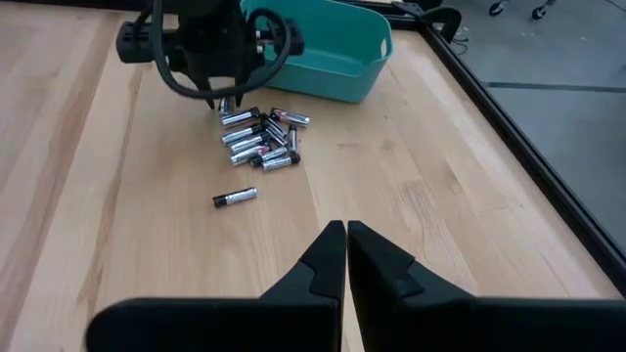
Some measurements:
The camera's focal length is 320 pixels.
Tell me how far into the scene the spot at (115,204) sits, measured from the camera.
1: 13.9 centimetres
2: 29.1 centimetres
-> 2
From the camera's point of view, is the spot at (574,83) more than 560 centimetres away?
1: Yes
2: No
-> 2
What is the distance between the camera and the spot at (343,82)?
1: 10.5 centimetres
2: 5.2 centimetres
3: 20.9 centimetres
4: 41.9 centimetres
-> 4
How far from the camera would you say the spot at (47,204) is?
1: 28.0 centimetres
2: 51.0 centimetres
-> 1
